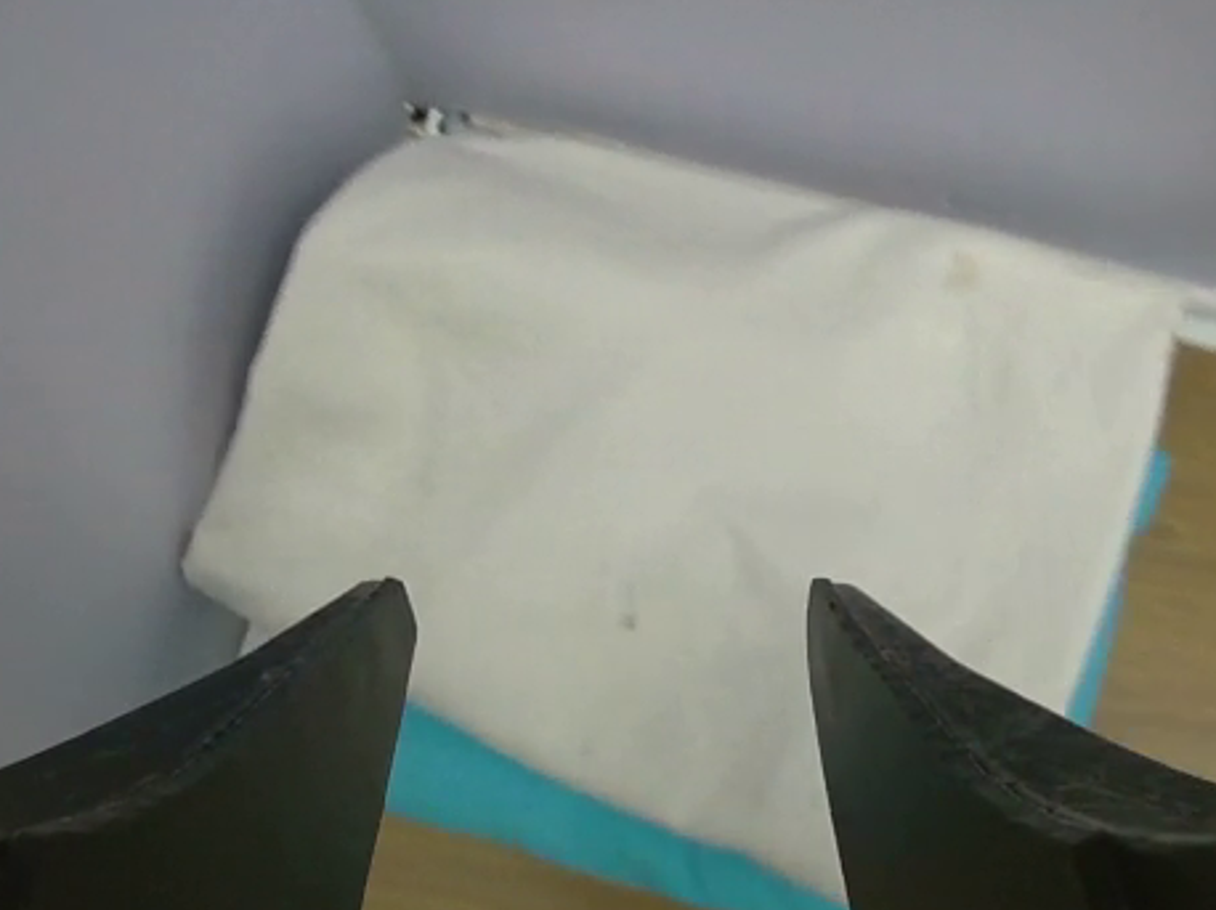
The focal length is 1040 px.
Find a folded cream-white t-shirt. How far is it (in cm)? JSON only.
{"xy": [694, 476], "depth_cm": 31.5}
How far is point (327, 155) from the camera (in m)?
0.36
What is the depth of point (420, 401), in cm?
31.7
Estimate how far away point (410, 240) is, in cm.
33.3
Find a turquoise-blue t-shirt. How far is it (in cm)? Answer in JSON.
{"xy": [564, 815], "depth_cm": 32.1}
